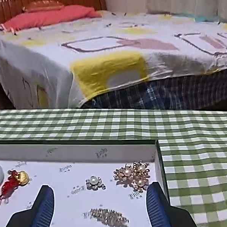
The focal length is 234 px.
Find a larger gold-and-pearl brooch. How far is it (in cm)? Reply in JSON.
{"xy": [135, 176], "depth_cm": 28.8}
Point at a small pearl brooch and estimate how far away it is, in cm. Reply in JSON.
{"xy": [96, 182], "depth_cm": 28.7}
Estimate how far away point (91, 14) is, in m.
2.066
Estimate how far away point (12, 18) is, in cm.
211.3
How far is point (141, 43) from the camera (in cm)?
73.5
